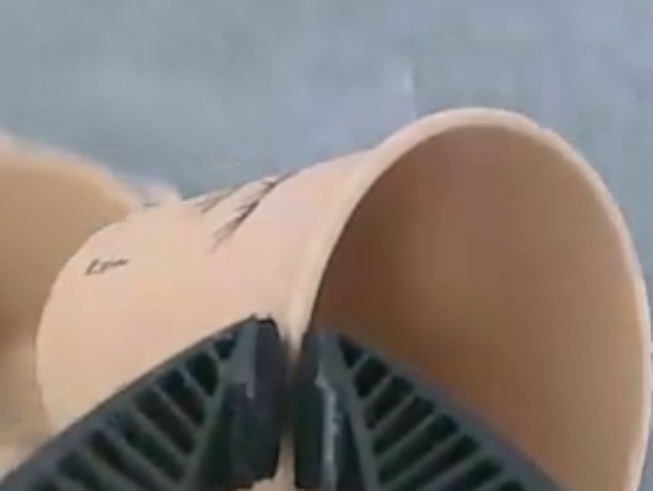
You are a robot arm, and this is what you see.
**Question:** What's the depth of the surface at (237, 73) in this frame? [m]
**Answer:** 0.478

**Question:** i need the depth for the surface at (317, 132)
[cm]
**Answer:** 47.3

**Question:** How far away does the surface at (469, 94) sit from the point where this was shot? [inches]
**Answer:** 19.8

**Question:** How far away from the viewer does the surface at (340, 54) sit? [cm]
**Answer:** 49.6

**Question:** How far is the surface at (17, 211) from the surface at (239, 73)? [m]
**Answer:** 0.219

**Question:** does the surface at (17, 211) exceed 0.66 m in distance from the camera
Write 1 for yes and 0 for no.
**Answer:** 0

